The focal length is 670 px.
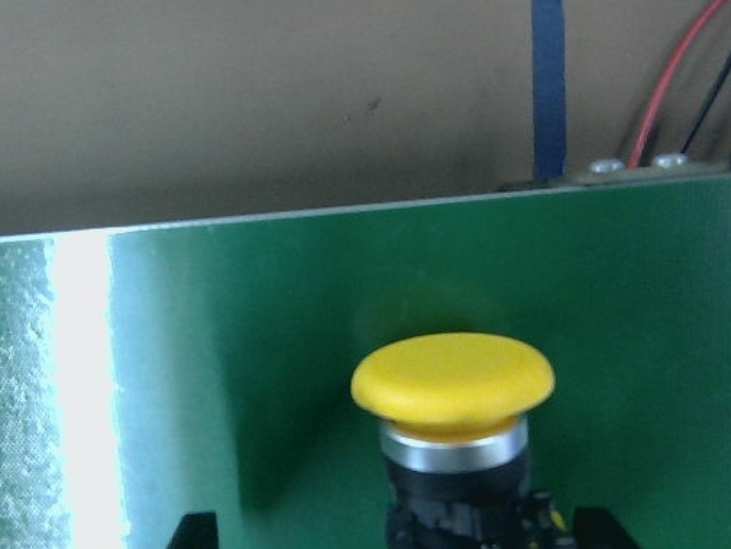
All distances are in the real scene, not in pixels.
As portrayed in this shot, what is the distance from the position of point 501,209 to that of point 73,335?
4.10 inches

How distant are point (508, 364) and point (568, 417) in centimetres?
3.0

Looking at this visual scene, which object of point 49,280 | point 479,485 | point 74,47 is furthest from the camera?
point 74,47

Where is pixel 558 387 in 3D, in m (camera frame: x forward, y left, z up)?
(0.159, -0.045, -0.027)

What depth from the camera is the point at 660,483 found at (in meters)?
0.161

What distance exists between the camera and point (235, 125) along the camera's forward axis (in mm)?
220

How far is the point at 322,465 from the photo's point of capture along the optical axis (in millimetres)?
161

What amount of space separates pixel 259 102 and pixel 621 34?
0.384ft

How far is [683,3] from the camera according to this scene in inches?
8.52

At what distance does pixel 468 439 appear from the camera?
135 millimetres

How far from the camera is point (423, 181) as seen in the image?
0.728ft

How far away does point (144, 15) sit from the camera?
0.712 feet

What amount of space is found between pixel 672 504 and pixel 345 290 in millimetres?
94

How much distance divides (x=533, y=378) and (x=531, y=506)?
28mm

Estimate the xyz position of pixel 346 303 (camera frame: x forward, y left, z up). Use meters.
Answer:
(0.156, 0.004, -0.007)

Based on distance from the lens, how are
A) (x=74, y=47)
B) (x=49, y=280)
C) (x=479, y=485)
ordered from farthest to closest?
(x=74, y=47) → (x=49, y=280) → (x=479, y=485)

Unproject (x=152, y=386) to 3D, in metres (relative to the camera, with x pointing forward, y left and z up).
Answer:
(0.158, 0.051, -0.027)

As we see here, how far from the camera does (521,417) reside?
0.141 m

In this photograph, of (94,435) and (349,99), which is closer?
(94,435)

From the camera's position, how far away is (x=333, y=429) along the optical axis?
160 millimetres

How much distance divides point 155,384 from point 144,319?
0.052 feet

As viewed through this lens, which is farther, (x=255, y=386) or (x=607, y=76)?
(x=607, y=76)

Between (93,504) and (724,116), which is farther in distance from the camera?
(724,116)
